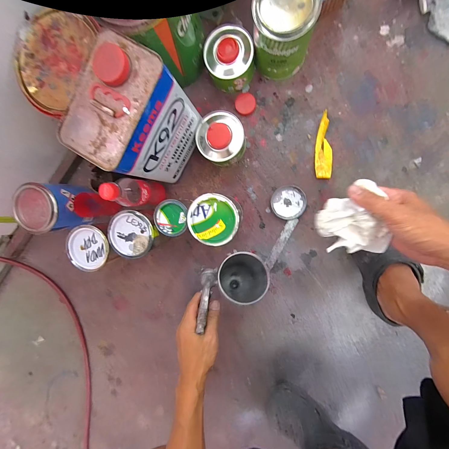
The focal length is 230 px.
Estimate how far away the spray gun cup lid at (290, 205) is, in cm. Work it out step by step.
Edge pixels: (269, 203), (307, 203)
Actual size ≈ 8.4 cm
Size in pixels = 307 - 269 = 38 px
Distance = focal length · actual size / size in pixels = 230 · 8.4 / 38 = 50.8 cm
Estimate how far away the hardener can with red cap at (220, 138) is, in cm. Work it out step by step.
Edge pixels: (221, 110), (221, 165)
Actual size ≈ 11.8 cm
Size in pixels = 165 - 110 = 55 px
Distance = focal length · actual size / size in pixels = 230 · 11.8 / 55 = 49.3 cm
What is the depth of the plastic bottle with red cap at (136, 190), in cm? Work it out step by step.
Edge pixels: (98, 188), (166, 197)
Actual size ≈ 14.1 cm
Size in pixels = √((166 - 98)² + (197 - 188)²) = 69 px
Distance = focal length · actual size / size in pixels = 230 · 14.1 / 69 = 47.0 cm
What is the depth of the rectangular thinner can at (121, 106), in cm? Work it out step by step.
Edge pixels: (73, 94), (194, 146)
Actual size ≈ 23.6 cm
Size in pixels = √((194 - 73)² + (146 - 94)²) = 132 px
Distance = focal length · actual size / size in pixels = 230 · 23.6 / 132 = 41.1 cm
